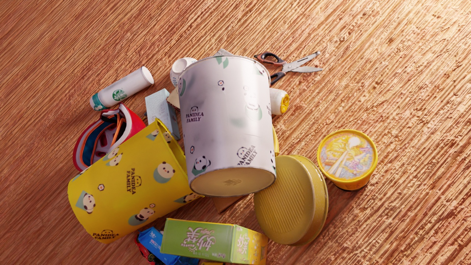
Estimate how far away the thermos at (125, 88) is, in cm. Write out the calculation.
Opposite edges: (90, 105), (150, 73)
True span across the view ≈ 23.3 cm
Span in pixels = √((150 - 90)² + (105 - 73)²) = 68 px
Focal length ≈ 340 px
Depth = focal length · true span / span in pixels = 340 · 23.3 / 68 = 116.5 cm
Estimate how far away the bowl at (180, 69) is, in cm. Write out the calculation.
Opposite edges: (195, 58), (173, 86)
True span across the view ≈ 11.1 cm
Span in pixels = √((195 - 173)² + (86 - 58)²) = 36 px
Depth = focal length · true span / span in pixels = 340 · 11.1 / 36 = 104.8 cm
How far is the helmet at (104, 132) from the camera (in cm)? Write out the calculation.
Opposite edges: (73, 163), (139, 117)
True span across the view ≈ 23.8 cm
Span in pixels = √((139 - 73)² + (163 - 117)²) = 80 px
Depth = focal length · true span / span in pixels = 340 · 23.8 / 80 = 101.2 cm
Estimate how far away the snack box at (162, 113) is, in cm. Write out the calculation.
Opposite edges: (165, 88), (175, 139)
True span across the view ≈ 15.7 cm
Span in pixels = √((175 - 165)² + (139 - 88)²) = 52 px
Depth = focal length · true span / span in pixels = 340 · 15.7 / 52 = 102.7 cm
